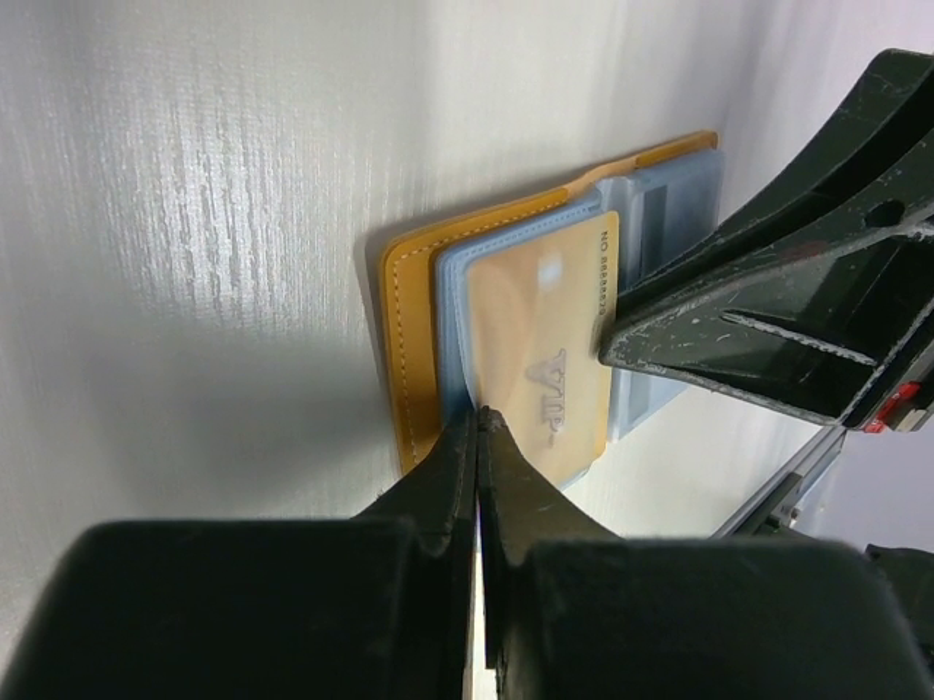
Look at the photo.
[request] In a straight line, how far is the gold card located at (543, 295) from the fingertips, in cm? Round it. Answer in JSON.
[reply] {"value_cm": 4}
